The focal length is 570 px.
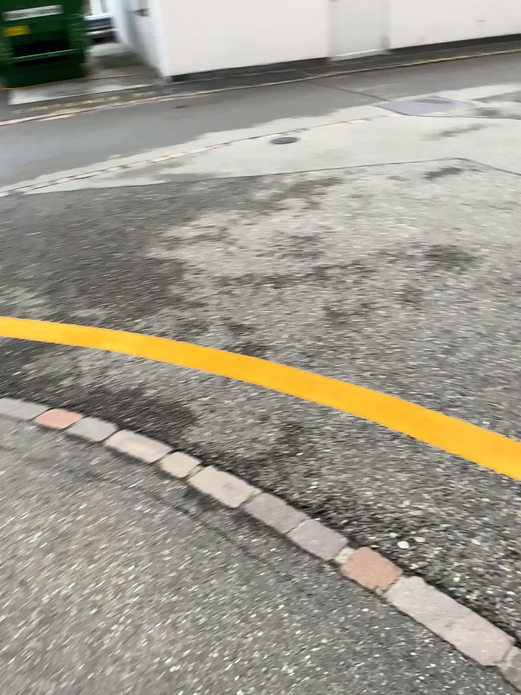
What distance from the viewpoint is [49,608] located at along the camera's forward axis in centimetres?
144

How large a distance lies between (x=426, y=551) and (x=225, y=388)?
1.00m

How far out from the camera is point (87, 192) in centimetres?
489

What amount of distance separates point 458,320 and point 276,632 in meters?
1.62

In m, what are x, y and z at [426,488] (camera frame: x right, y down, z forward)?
(0.49, 0.44, 1.69)

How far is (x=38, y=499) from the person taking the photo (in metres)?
1.77

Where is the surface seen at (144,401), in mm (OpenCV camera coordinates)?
(-443, 237, 2199)

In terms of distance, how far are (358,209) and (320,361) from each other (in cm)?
185

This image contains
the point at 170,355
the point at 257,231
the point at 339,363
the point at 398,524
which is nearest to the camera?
the point at 398,524

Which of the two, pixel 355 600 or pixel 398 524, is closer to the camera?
pixel 355 600

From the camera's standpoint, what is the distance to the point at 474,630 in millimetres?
1299

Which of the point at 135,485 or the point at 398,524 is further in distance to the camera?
the point at 135,485

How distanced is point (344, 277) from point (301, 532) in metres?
1.67

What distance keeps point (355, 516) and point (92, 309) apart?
1863mm

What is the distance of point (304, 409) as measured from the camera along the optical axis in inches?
81.4

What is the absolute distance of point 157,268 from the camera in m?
3.33

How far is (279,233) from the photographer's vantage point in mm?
3600

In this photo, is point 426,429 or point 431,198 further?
point 431,198

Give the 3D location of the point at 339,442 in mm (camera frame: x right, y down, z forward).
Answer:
(264, 339, 1896)

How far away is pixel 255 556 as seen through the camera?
1.51 meters

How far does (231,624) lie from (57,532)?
2.00 ft

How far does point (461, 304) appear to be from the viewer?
2609 millimetres

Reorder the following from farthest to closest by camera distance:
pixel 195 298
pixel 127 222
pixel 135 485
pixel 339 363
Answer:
1. pixel 127 222
2. pixel 195 298
3. pixel 339 363
4. pixel 135 485
